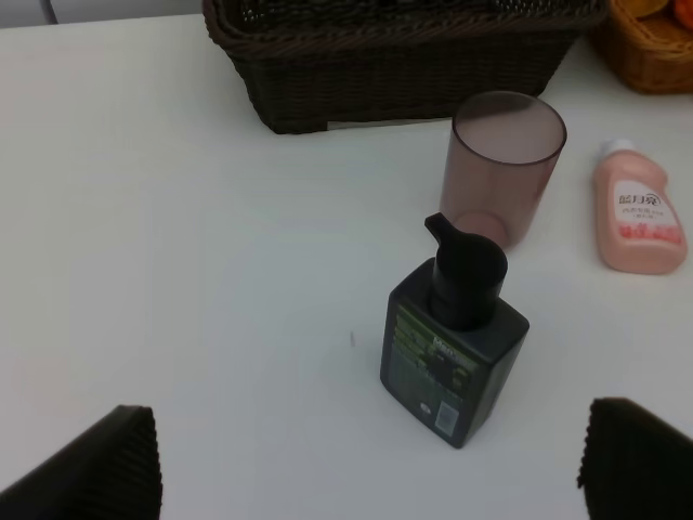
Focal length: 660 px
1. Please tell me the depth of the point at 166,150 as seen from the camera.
Around 55.7cm.
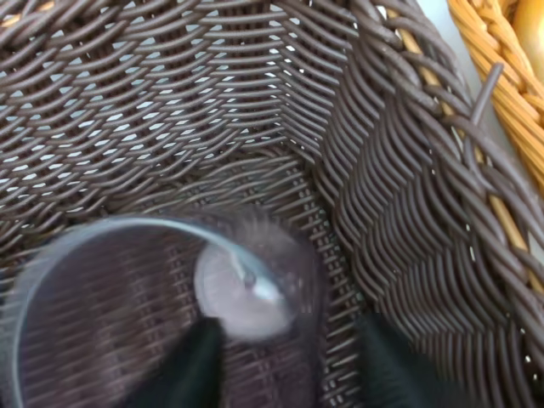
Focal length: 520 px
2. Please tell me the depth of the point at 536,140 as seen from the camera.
Around 18.4cm.
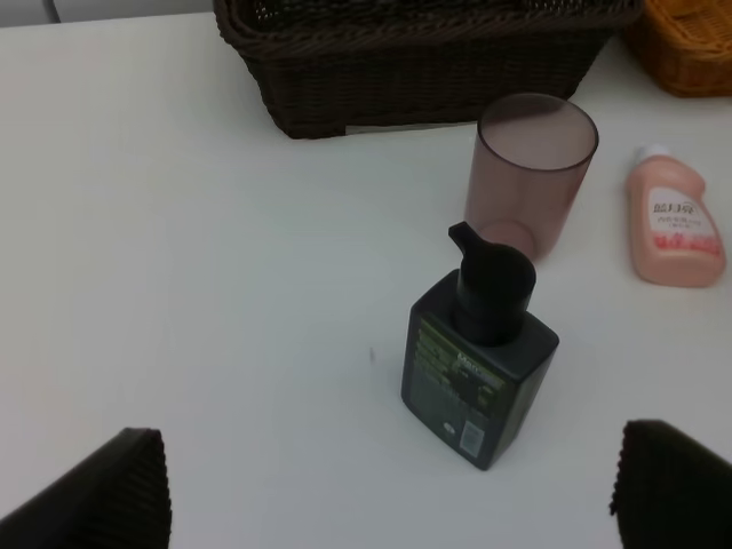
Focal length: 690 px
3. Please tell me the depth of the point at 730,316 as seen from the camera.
Around 47.3cm.
